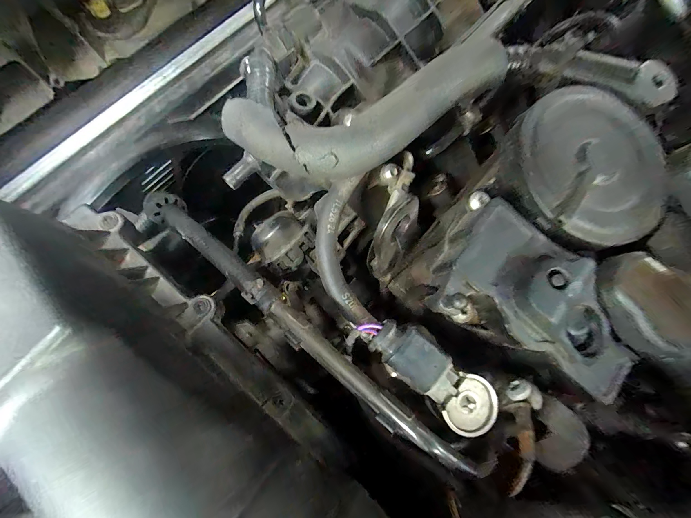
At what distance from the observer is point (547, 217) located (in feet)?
0.515

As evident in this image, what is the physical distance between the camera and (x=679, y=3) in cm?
20.7

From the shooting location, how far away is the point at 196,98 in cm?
37.7

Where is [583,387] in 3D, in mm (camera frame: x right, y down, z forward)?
(114, 62, 145)

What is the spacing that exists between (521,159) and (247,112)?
0.164 metres

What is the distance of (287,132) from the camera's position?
18.4 cm

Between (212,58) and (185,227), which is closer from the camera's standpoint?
(185,227)

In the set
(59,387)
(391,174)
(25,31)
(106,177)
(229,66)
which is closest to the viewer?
(59,387)

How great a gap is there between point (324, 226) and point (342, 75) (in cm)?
12.4

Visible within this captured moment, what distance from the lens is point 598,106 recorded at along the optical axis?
17.3cm

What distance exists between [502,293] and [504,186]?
0.065 m

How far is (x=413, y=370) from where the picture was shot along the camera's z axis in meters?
0.144

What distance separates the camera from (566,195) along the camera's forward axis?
0.521 ft

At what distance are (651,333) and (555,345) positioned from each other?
44 mm

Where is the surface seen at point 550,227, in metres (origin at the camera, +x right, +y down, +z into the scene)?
(0.107, -0.016, 0.158)

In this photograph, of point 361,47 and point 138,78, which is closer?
point 361,47

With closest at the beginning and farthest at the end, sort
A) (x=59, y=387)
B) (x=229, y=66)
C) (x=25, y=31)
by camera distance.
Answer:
1. (x=59, y=387)
2. (x=25, y=31)
3. (x=229, y=66)

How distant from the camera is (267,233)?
24.2 cm

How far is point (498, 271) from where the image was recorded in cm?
15.1

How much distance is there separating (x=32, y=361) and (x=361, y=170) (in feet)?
0.570

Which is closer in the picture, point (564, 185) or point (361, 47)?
point (564, 185)

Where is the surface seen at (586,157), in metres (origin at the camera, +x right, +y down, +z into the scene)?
(0.131, -0.055, 0.164)

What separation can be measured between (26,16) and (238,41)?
193mm
